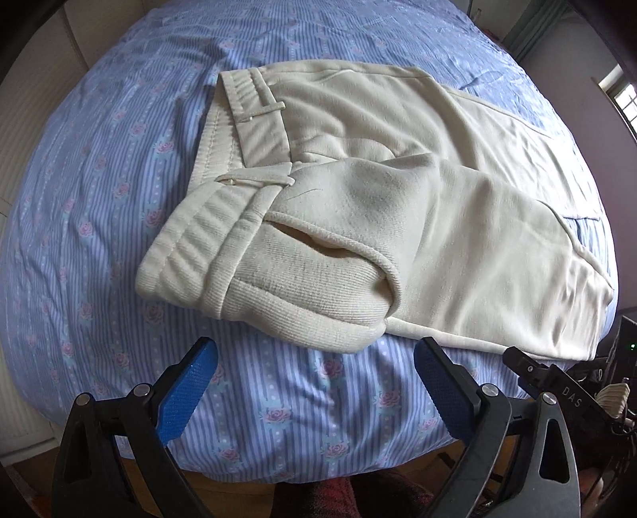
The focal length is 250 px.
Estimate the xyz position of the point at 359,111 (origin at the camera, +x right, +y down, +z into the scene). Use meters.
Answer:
(0.046, -0.169, 0.218)

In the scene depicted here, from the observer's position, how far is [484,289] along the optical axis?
21.2 centimetres

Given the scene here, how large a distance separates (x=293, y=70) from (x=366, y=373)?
1.131 ft

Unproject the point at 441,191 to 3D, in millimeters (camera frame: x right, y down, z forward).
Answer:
(113, -71, 192)

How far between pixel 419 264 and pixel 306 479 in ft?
0.789

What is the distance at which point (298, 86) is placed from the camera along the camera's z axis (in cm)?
21.6

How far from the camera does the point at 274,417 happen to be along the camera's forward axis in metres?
0.178

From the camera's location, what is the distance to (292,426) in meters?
0.181

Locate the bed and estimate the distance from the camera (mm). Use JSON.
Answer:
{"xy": [279, 458], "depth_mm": 176}

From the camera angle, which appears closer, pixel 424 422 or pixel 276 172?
pixel 276 172

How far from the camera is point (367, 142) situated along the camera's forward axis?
0.216 meters

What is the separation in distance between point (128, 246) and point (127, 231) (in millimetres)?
16

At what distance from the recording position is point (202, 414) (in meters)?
0.172

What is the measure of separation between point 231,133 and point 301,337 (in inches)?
8.44

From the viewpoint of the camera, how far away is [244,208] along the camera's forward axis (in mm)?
116

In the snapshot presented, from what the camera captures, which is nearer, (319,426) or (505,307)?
(319,426)

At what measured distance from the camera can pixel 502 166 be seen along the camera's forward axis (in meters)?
0.250

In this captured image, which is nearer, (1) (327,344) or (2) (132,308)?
(1) (327,344)
